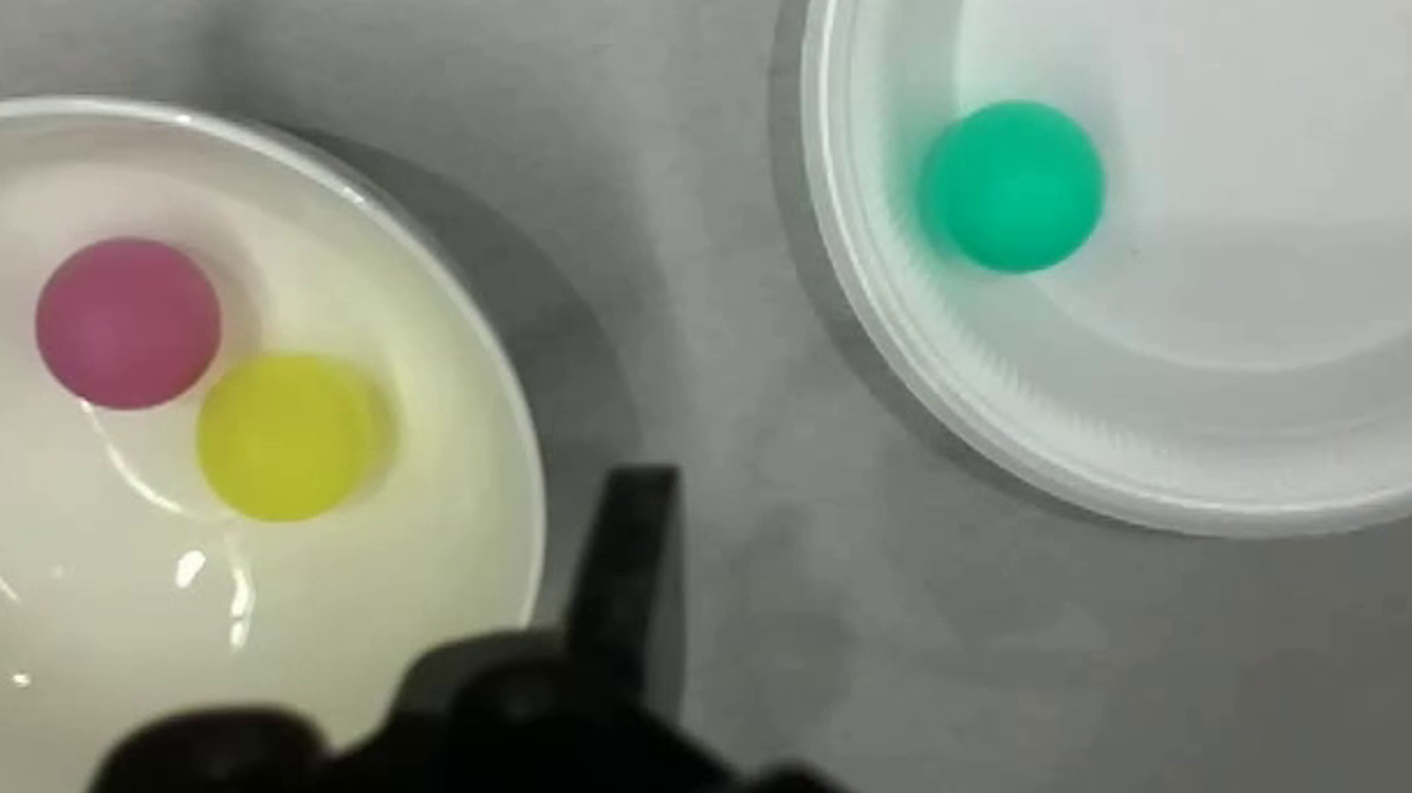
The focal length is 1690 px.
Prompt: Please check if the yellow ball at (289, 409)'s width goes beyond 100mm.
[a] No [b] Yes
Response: [a]

